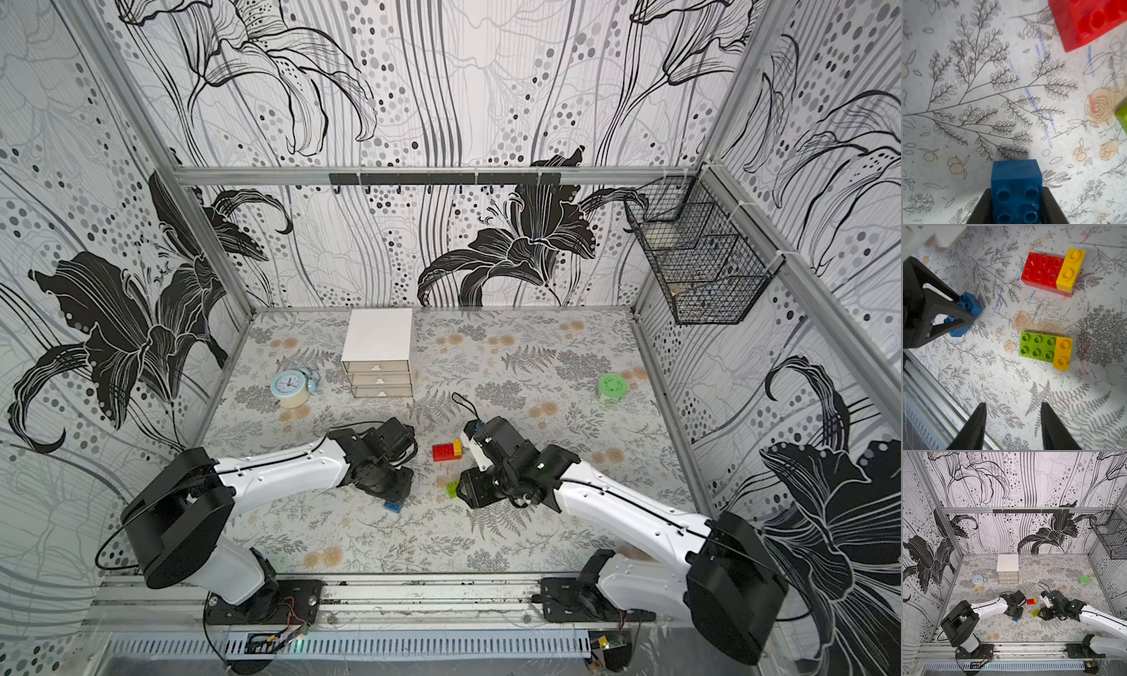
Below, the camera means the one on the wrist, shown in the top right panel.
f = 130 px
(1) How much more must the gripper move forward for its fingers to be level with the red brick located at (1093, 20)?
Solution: 2.0 cm
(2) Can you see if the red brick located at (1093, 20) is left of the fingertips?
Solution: No
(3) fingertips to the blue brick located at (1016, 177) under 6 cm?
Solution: Yes
